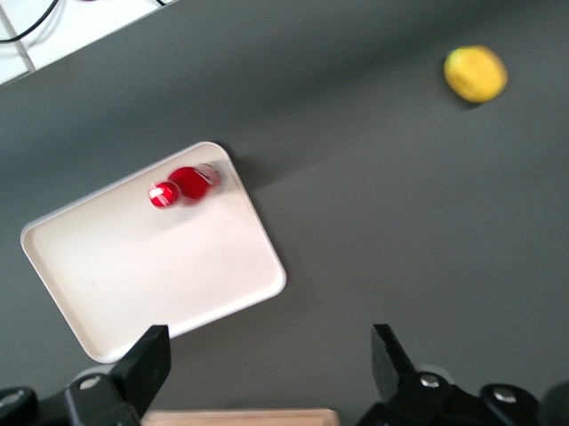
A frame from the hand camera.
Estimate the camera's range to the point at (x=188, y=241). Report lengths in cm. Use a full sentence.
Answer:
The estimated depth of the point at (x=188, y=241) from the camera is 55.1 cm.
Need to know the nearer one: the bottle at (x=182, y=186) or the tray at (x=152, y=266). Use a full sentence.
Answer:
Comparing the bottle at (x=182, y=186) and the tray at (x=152, y=266), the smaller distance from the camera belongs to the bottle.
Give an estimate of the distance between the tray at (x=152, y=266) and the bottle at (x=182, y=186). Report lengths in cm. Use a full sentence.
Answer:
distance from the tray at (x=152, y=266) to the bottle at (x=182, y=186) is roughly 17.7 cm
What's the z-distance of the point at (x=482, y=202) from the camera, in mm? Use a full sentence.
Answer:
Seen from the camera, the point at (x=482, y=202) lies at a depth of 531 mm.
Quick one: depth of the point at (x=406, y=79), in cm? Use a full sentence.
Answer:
Measured from the camera, the point at (x=406, y=79) is 50.3 cm away.
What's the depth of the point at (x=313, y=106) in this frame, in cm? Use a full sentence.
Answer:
The range from the camera to the point at (x=313, y=106) is 52.2 cm.
